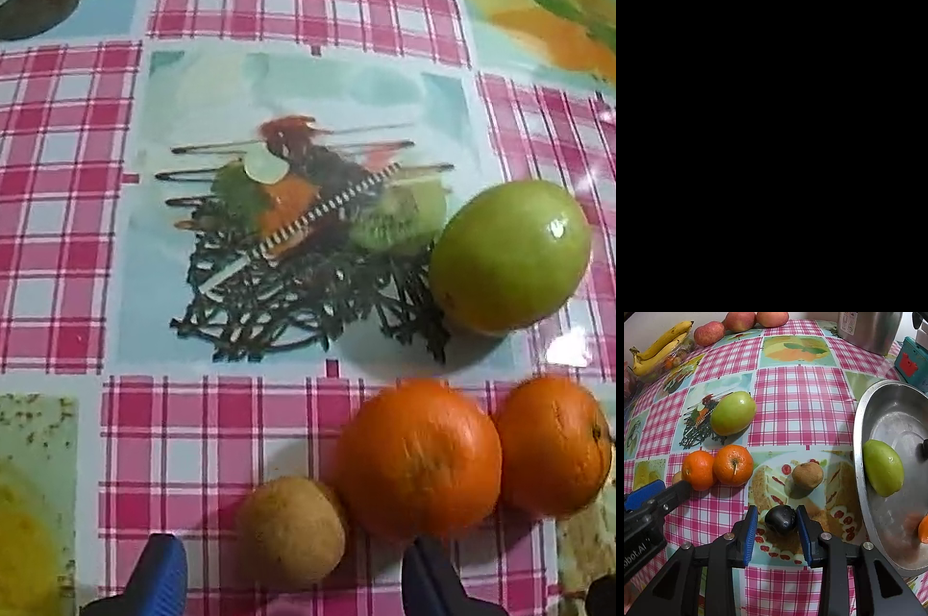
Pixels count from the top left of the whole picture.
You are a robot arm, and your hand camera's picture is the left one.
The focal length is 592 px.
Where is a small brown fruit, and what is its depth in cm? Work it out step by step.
Location: (291, 531)
Edges: (282, 476), (300, 591)
Apparent size = sqrt((300 - 282)^2 + (591 - 476)^2) = 116 px
Physical size ≈ 2.7 cm
Distance from the camera = focal length * physical size / apparent size = 592 * 2.7 / 116 = 13.8 cm
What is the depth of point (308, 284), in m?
0.167
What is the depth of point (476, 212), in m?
0.143
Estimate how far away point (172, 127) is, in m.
0.174
